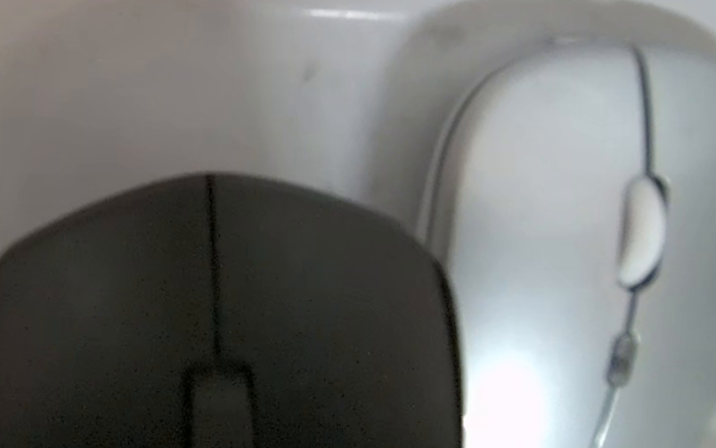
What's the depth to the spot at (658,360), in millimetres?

Approximately 110 millimetres.

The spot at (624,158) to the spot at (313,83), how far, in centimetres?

It comes to 4.5 centimetres.

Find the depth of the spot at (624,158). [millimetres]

Maybe 95 millimetres.

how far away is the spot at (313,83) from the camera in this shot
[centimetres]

The spot at (313,83) sits about 9.0 centimetres away.

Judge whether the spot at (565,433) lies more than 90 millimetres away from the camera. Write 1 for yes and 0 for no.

1

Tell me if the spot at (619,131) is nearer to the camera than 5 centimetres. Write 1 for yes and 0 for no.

0

